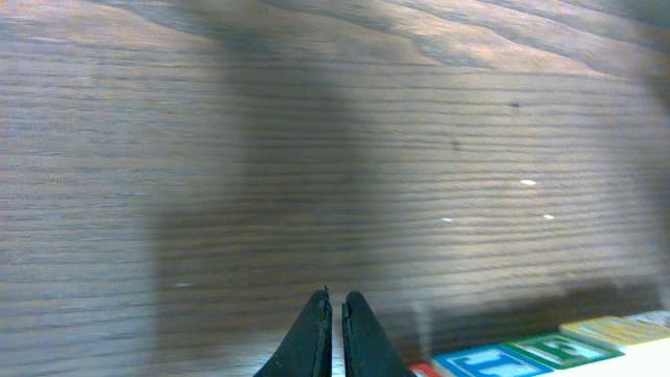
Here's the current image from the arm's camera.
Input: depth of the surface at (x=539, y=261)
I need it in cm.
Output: 14.7
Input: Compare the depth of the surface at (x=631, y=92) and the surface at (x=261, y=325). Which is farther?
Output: surface at (x=631, y=92)
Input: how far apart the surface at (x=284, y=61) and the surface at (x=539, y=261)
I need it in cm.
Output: 13.6
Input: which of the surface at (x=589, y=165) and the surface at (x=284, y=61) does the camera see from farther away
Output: surface at (x=589, y=165)
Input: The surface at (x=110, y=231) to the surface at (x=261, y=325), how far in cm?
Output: 5.8
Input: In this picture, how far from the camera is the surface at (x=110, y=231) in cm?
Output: 10.8
